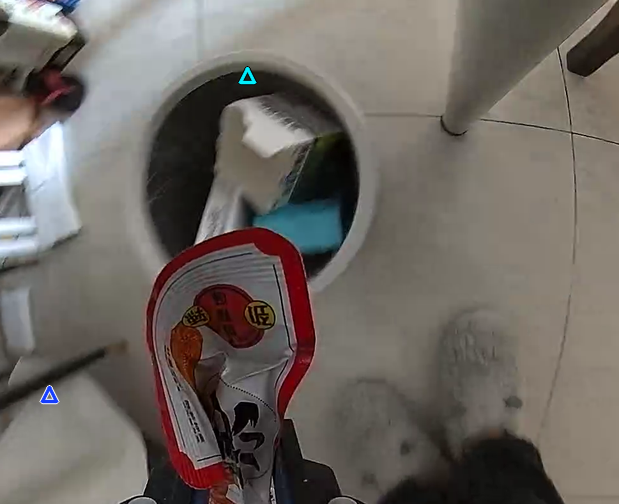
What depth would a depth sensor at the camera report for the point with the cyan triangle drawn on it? 37.0 cm.
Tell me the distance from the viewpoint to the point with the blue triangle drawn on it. Around 55.9 cm.
